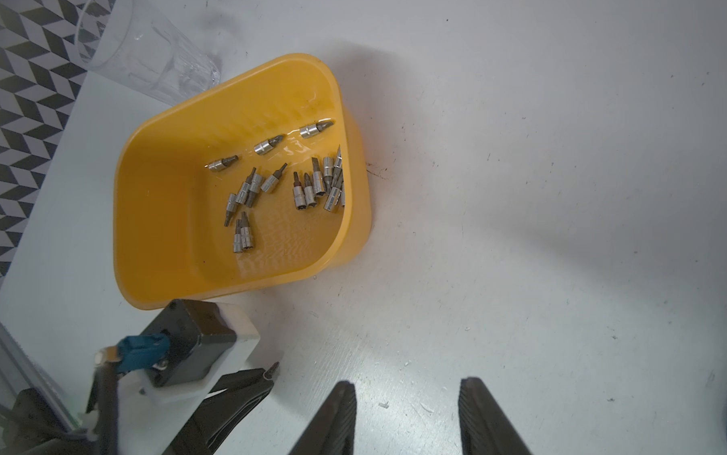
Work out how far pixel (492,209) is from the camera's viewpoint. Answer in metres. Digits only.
0.208
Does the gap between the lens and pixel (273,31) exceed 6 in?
yep
